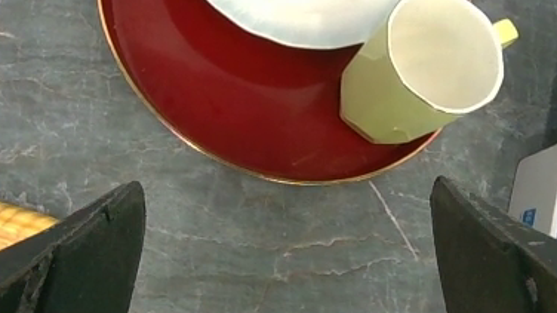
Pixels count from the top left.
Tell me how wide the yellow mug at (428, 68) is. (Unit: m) 0.076 m.
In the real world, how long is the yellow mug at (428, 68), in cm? 11.4 cm.
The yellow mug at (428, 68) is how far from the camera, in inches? 15.8 in.
